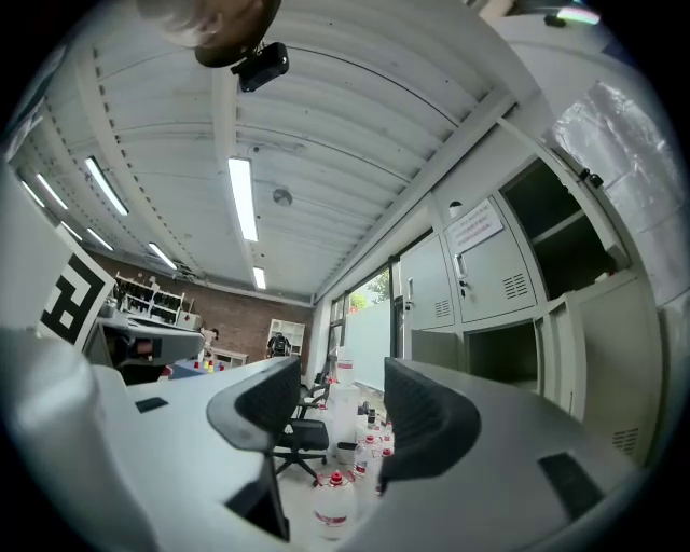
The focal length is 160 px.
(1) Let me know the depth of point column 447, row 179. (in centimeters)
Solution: Point column 447, row 179 sits about 117.1 centimeters away.
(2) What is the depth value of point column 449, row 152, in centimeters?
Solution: About 101.7 centimeters.
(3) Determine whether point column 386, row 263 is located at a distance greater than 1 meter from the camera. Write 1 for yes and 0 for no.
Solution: 1
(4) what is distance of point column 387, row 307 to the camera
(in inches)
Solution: It's about 88.5 inches away.
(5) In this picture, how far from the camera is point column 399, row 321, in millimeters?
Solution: Close to 1867 millimeters.
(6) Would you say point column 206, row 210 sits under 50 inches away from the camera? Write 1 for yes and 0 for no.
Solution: 0
